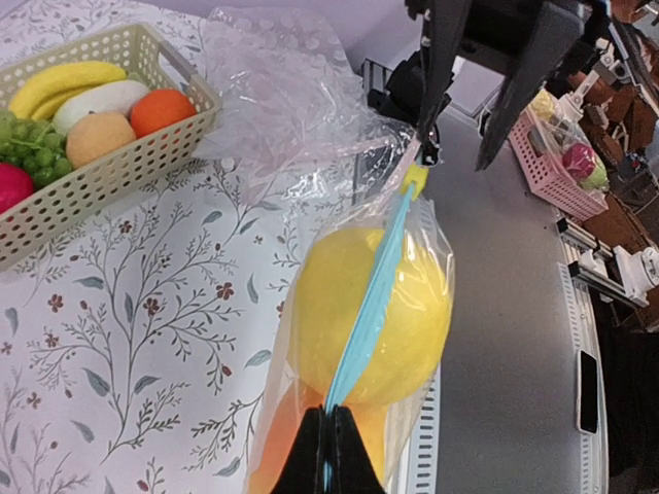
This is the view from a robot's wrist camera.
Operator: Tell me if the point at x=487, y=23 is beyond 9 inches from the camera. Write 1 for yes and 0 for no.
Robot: 0
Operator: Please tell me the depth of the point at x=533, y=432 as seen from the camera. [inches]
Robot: 15.4 inches.
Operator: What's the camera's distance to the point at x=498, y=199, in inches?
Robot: 23.7 inches.
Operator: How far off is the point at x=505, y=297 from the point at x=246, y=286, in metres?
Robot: 0.382 metres.
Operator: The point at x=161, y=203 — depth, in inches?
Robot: 13.6 inches.
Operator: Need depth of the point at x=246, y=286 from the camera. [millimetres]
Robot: 342 millimetres.
